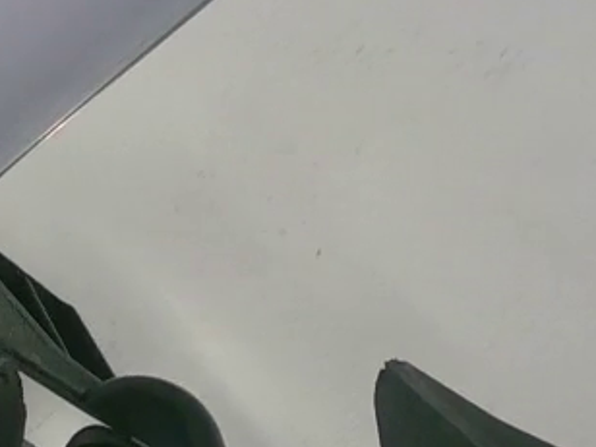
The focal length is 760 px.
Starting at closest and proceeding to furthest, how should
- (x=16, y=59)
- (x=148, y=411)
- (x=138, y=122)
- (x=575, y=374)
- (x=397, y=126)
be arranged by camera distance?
1. (x=148, y=411)
2. (x=575, y=374)
3. (x=397, y=126)
4. (x=138, y=122)
5. (x=16, y=59)

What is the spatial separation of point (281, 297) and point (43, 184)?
266 mm

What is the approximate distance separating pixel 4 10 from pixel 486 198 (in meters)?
0.464

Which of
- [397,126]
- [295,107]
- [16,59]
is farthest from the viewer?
[16,59]

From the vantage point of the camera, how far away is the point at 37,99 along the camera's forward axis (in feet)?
2.489

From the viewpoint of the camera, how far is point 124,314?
1.833 feet

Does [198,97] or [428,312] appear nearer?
[428,312]

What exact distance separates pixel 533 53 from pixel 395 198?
149mm

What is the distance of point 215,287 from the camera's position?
548mm

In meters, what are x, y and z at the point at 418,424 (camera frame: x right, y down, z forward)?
(0.019, 0.033, 0.123)

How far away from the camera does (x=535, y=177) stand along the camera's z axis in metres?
0.522

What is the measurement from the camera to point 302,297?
0.523 metres

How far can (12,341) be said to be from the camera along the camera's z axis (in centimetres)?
20.4

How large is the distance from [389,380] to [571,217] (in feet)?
1.276

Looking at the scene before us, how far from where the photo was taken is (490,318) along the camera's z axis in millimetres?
478

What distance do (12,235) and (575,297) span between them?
1.472 ft

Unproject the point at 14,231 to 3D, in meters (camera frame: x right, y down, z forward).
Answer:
(-0.249, 0.006, 0.639)

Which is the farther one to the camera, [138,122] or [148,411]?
[138,122]

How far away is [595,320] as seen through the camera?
0.460 metres

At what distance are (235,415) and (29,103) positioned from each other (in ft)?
1.423

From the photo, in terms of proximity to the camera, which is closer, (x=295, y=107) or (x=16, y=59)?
(x=295, y=107)

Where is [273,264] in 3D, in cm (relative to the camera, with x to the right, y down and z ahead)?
(-1.8, 3.0, 54.4)

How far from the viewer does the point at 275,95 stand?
2.065 feet
